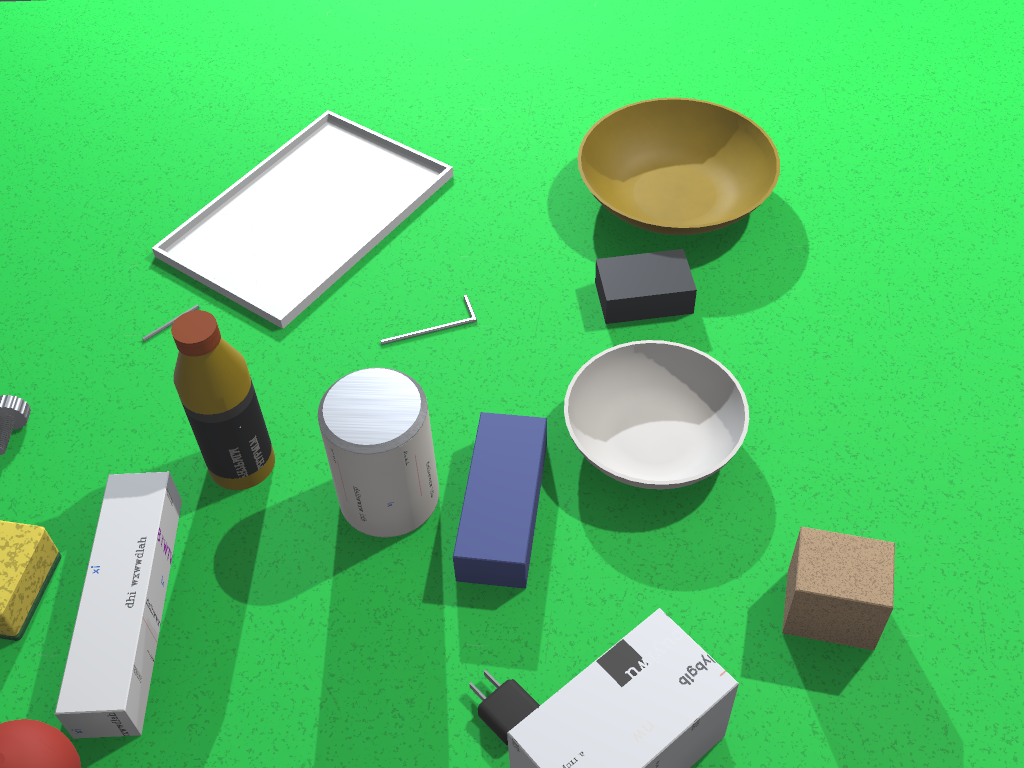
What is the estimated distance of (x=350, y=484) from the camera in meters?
0.800

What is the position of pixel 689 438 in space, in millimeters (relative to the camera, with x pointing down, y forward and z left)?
(42, 891, -135)

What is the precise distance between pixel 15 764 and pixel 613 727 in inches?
13.64

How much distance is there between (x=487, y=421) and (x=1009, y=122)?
626 millimetres

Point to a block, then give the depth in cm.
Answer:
[645, 286], 96.2 cm

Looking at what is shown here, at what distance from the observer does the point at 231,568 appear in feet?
2.740

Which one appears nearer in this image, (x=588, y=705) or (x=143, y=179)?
(x=588, y=705)

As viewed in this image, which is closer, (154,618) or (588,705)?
(588,705)

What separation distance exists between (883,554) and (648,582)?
0.523ft

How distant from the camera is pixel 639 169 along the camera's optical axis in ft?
3.583

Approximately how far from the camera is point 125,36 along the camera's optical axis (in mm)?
1265

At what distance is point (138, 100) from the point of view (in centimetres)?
119.1

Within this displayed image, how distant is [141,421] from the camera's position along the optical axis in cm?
92.3

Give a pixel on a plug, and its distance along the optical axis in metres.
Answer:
[504, 706], 0.745 metres

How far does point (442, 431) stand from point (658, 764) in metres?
0.328

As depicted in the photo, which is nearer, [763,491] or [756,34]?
[763,491]

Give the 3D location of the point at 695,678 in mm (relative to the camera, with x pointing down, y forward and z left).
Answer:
(173, 688, -108)

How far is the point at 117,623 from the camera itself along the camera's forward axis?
766 mm

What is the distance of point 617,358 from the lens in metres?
0.913
